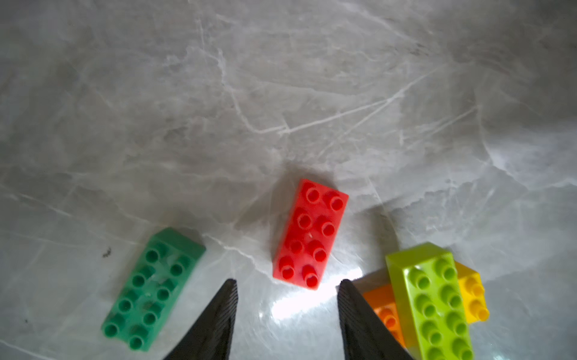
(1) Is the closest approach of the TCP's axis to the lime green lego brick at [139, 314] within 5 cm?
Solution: no
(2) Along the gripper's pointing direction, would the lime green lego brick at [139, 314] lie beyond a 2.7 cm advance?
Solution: no
